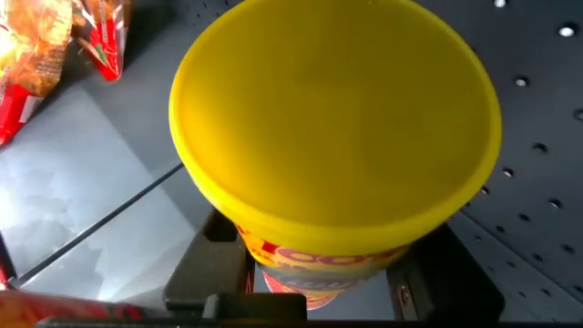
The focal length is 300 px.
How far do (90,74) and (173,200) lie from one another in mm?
219

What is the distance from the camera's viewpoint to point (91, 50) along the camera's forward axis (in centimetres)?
33.7

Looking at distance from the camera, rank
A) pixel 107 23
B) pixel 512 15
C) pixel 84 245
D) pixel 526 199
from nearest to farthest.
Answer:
pixel 512 15 → pixel 526 199 → pixel 84 245 → pixel 107 23

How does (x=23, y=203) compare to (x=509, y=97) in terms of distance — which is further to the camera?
(x=23, y=203)

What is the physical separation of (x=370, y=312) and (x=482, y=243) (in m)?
0.096

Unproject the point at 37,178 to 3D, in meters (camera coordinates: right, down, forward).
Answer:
(-0.248, 0.011, 0.297)

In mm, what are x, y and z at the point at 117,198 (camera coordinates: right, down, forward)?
(-161, 30, 284)

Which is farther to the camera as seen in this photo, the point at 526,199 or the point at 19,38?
the point at 19,38

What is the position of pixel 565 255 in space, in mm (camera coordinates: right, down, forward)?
(156, 50, 169)

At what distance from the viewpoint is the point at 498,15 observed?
0.401 feet

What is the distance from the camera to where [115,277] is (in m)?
0.247

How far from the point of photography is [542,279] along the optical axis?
0.630ft

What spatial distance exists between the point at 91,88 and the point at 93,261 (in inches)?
8.39

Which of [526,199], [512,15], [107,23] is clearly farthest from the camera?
[107,23]

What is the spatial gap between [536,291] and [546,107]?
14.2 cm

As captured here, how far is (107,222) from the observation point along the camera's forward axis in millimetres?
272

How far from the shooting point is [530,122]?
0.138 m

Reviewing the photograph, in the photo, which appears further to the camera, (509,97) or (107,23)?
(107,23)

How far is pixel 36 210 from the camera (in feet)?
0.916

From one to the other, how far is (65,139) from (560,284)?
43.9cm

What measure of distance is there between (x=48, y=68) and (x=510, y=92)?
15.93 inches

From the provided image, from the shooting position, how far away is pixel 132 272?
24.9 cm

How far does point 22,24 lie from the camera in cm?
28.2
